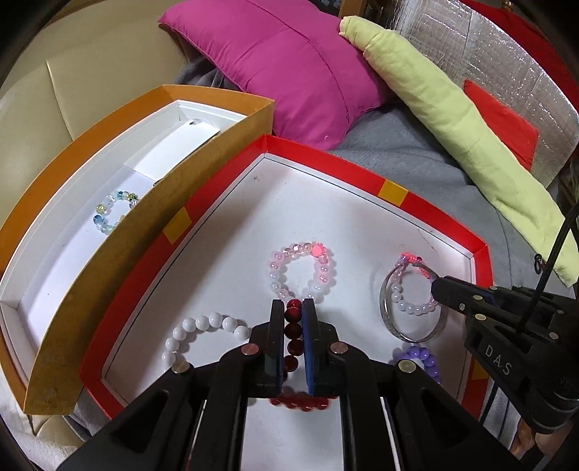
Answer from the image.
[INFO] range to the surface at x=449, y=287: 5.2 inches
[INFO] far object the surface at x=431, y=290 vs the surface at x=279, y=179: The surface at x=279, y=179
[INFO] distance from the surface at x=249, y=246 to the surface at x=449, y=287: 6.2 inches
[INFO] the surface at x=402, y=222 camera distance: 7.9 inches
